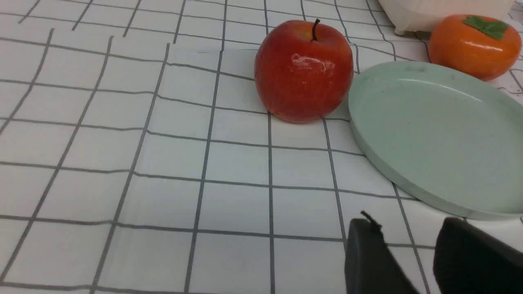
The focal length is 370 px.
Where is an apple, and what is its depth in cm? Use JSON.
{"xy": [304, 71], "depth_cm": 26.1}
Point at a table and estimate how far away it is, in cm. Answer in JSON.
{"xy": [204, 183], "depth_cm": 24.9}
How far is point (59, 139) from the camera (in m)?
0.255
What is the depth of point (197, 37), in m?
0.376
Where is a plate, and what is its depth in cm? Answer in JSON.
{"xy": [429, 134], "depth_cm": 31.5}
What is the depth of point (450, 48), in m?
0.375
